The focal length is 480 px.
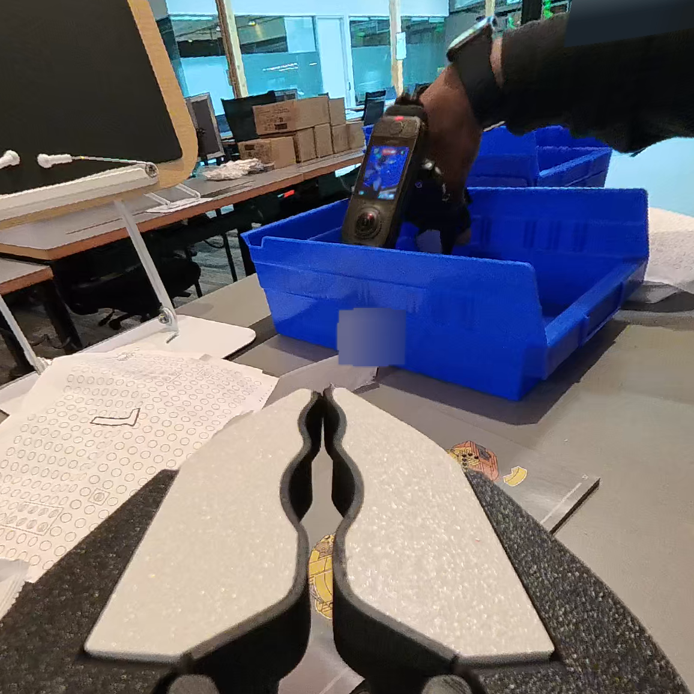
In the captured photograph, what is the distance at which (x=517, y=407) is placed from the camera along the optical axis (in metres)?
0.35

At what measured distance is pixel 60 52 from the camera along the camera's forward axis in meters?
0.46

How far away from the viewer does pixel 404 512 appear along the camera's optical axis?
0.08 m

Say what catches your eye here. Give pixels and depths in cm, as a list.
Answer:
- counter (685, 450): 29.0 cm

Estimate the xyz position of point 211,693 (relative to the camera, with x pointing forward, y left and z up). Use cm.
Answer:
(5.0, 1.6, -4.2)

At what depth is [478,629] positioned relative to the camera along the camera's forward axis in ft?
0.20

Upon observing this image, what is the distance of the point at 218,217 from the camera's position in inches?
86.87

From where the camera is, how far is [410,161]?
41.6 cm

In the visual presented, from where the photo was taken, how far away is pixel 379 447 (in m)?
0.10

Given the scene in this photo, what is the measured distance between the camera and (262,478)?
3.50 inches

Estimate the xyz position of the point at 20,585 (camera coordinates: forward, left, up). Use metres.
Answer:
(0.220, 0.167, -0.122)
